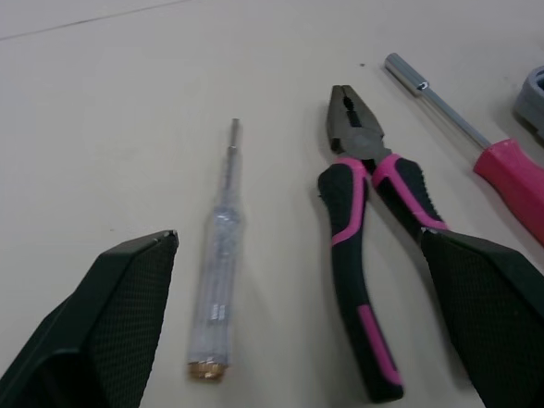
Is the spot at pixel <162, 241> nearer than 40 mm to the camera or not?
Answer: no
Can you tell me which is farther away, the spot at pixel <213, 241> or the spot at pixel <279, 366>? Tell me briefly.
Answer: The more distant is the spot at pixel <213, 241>.
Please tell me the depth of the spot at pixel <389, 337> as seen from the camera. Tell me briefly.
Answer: Depth: 139 mm.
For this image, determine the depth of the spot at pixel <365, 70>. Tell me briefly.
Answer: Depth: 238 mm.
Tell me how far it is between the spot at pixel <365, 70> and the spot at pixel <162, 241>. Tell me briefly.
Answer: 197 mm or so.
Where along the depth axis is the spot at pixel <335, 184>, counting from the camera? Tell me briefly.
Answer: It's roughly 162 mm from the lens.
